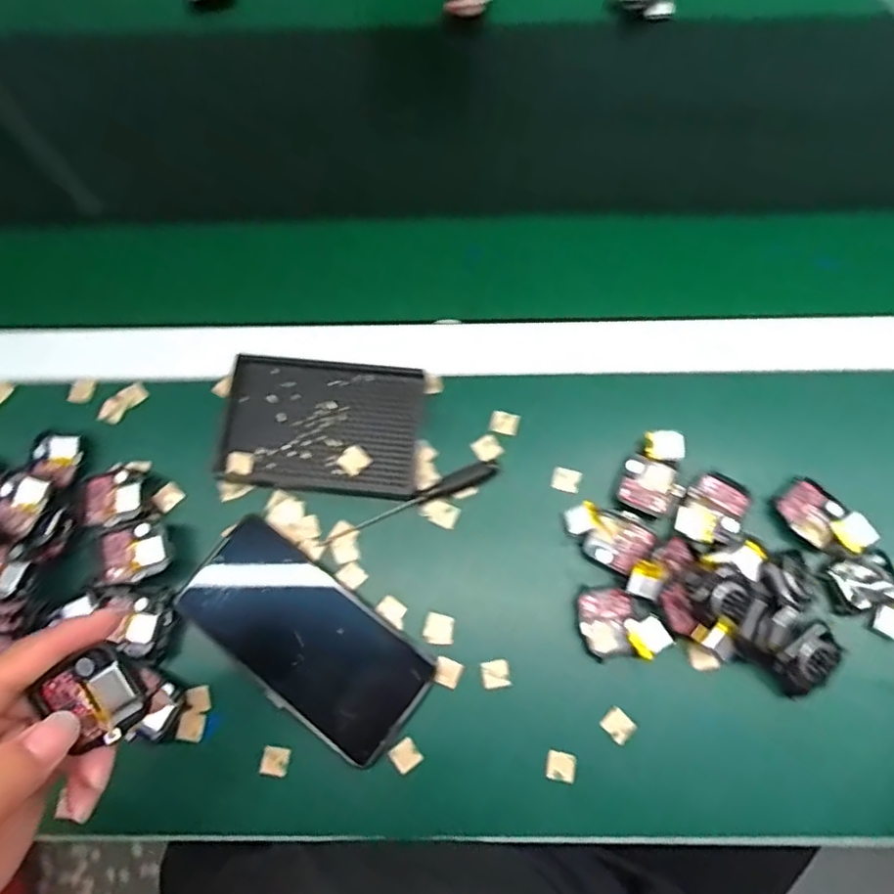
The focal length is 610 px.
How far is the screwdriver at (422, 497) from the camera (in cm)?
41.6
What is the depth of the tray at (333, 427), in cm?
42.9
